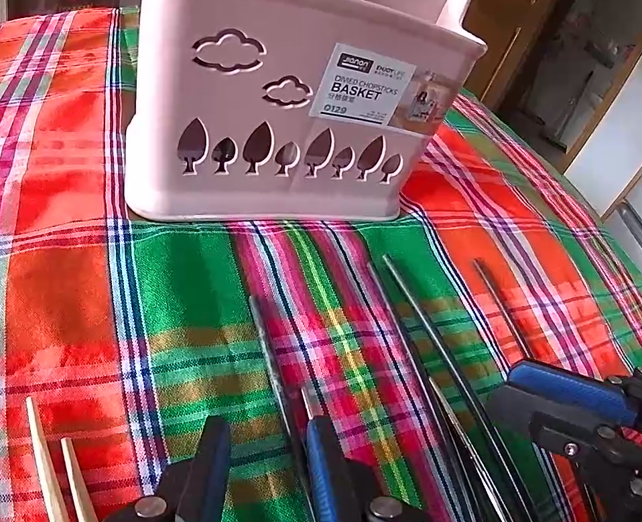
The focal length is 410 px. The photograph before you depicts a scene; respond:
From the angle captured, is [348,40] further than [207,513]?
Yes

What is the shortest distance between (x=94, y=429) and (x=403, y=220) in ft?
0.60

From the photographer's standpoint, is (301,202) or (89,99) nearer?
(301,202)

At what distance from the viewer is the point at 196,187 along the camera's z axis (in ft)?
0.57

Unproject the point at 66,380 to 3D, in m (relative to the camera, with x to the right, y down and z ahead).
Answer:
(-0.082, 0.037, 0.110)

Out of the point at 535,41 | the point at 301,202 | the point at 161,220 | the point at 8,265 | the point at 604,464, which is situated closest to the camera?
the point at 604,464

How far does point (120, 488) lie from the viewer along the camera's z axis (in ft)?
0.31

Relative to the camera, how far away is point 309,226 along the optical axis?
0.20 m

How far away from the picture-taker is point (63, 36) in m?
0.29

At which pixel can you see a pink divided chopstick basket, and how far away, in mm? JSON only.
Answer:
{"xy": [277, 120], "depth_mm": 161}

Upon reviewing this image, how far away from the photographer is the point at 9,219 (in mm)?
141

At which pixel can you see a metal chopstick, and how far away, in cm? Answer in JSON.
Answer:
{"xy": [277, 384], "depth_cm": 13.6}

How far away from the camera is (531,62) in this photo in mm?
2684

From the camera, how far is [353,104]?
16.6 cm

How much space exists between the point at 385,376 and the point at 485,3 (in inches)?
63.17

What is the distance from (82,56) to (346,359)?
12.45 inches

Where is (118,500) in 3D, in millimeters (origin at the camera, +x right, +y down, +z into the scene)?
(-57, 68, 93)

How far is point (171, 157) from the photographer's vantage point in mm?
158

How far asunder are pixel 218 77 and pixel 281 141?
0.137ft
